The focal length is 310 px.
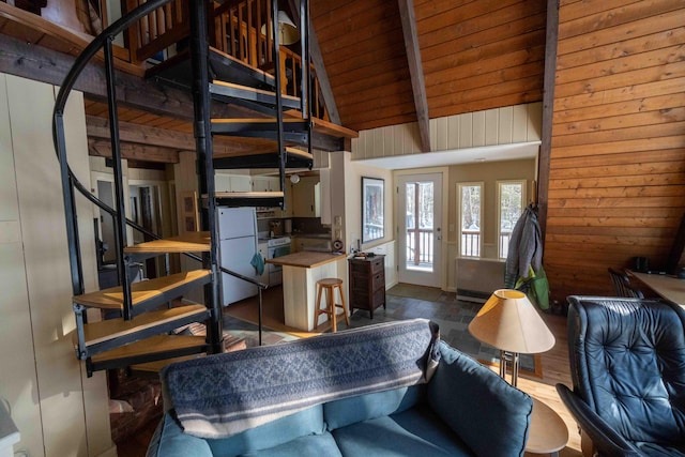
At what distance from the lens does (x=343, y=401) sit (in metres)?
1.72

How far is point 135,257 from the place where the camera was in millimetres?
1473

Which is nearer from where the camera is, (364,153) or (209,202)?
(209,202)

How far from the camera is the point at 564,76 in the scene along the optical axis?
2.58 m

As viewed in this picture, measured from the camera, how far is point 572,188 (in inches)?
120

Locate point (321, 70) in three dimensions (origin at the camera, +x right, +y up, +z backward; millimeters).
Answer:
(-228, 1731, -3410)

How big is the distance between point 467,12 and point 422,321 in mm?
2507

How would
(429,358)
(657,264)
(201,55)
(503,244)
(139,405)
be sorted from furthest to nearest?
(503,244)
(657,264)
(139,405)
(429,358)
(201,55)

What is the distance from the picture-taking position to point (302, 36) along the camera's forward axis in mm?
1967

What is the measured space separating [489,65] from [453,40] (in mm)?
412

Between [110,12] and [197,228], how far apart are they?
102 inches

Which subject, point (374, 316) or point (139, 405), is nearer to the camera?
point (139, 405)

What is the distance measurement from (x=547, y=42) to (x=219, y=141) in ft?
11.4

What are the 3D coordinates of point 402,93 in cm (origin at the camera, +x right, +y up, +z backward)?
(65, 145, -337)

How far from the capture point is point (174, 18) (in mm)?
2094

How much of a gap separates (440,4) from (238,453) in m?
3.41

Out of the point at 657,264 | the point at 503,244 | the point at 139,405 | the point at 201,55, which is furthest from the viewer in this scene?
the point at 503,244

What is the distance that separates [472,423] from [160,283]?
1.75 metres

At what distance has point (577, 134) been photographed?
2.78m

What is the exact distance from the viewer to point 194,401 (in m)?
1.48

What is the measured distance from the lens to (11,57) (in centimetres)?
151

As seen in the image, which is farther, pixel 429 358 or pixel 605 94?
pixel 605 94

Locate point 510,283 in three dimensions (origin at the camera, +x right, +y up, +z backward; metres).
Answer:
(1.98, -0.65, -3.69)
